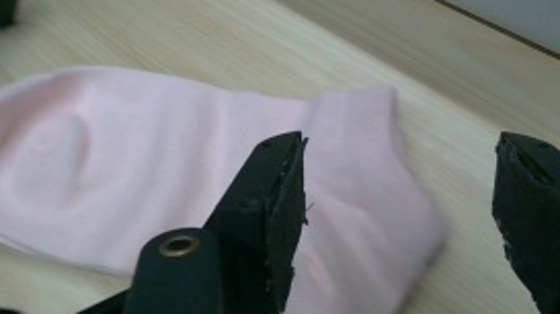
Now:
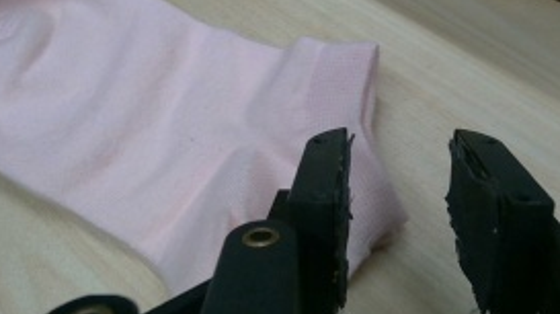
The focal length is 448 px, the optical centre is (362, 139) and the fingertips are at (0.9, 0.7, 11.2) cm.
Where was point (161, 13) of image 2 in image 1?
[182, 86]
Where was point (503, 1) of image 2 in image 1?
[492, 53]
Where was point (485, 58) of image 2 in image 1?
[477, 111]
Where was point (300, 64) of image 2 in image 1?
[327, 112]
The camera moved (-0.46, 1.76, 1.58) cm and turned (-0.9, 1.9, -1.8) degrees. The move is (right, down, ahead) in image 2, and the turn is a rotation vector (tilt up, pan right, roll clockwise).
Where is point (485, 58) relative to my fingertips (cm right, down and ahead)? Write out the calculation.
Same point in image 1: (477, 111)
Lens distortion: small
Corrected for the turn = (477, 111) rotated by (0.9, -1.9, 1.8) degrees = (462, 108)
Shift in y = 108 - 58 = 50 px
Pixels from centre = 108 - 139 = -31 px
Depth = (focal length * move down - pixels from centre * move ahead) / shift = (448 * 1.76 - (-31) * 1.58) / 50 = (788.48 - (-48.98)) / 50 = 837.46 / 50 = 16.7 cm
Right of the camera = (x - centre x) * depth / focal length = (485 - 362) * 16.7 / 448 = 4.6 cm
Down from the camera = (y - centre y) * depth / focal length = (58 - 139) * 16.7 / 448 = -3.0 cm
Offset = (right, down, depth) - fingertips = (4.6, -3.0, 16.7) - (0.9, 0.7, 11.2) = (3.7, -3.7, 5.5) cm
Between the fingers? no
